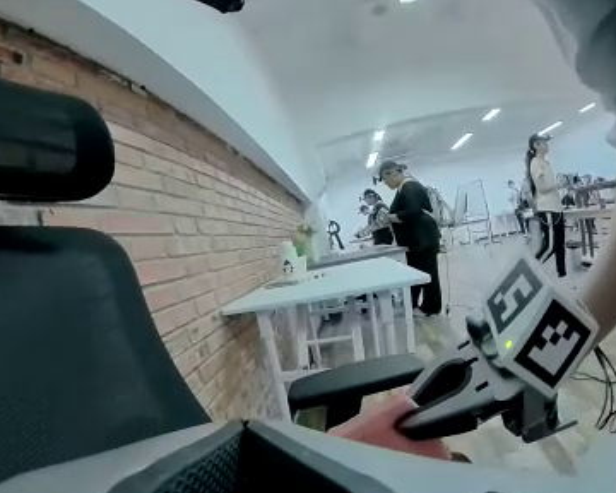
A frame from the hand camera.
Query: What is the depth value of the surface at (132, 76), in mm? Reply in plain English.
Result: The estimated depth of the surface at (132, 76) from the camera is 613 millimeters.
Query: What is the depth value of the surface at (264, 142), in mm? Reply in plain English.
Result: The estimated depth of the surface at (264, 142) from the camera is 1668 millimeters.
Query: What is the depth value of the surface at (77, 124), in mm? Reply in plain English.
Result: The estimated depth of the surface at (77, 124) from the camera is 249 millimeters.
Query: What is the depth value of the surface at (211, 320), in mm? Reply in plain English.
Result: The estimated depth of the surface at (211, 320) from the camera is 745 millimeters.
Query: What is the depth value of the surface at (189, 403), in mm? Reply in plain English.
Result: The estimated depth of the surface at (189, 403) from the camera is 322 millimeters.
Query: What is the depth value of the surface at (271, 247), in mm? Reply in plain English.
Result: The estimated depth of the surface at (271, 247) from the camera is 1714 millimeters.
